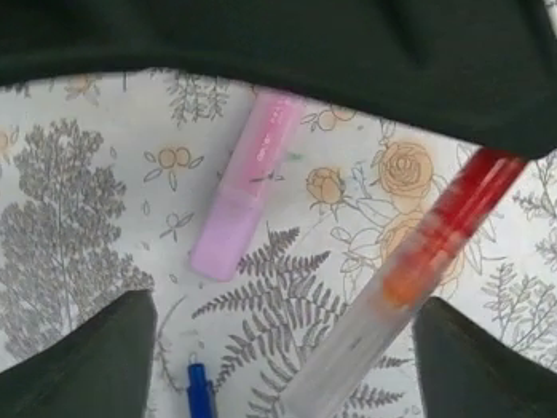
d(the red pen at <447, 214>, the surface at <229, 139>)	22.4 centimetres
camera-to-red pen at <447, 214> distance	13.0 centimetres
measured distance the surface at <165, 292> to the surface at <471, 299>	15.5 centimetres
the surface at <195, 58> observed depth	9.3 centimetres
